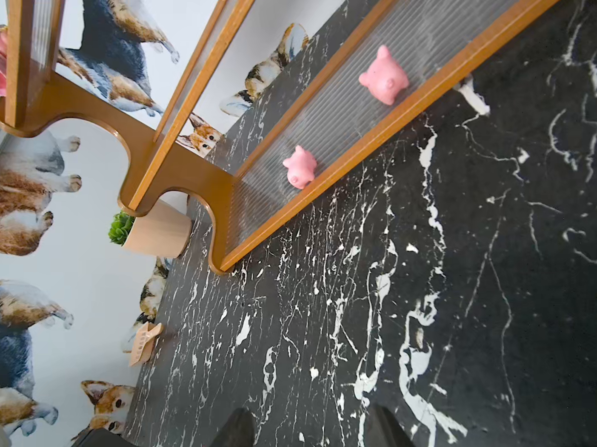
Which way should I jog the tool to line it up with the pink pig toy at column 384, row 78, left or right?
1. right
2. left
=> 1. right
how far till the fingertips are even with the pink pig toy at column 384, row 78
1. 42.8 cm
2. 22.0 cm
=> 2. 22.0 cm
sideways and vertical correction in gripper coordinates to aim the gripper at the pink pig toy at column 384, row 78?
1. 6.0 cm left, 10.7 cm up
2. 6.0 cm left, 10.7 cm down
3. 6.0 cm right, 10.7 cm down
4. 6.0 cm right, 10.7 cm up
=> 4. 6.0 cm right, 10.7 cm up
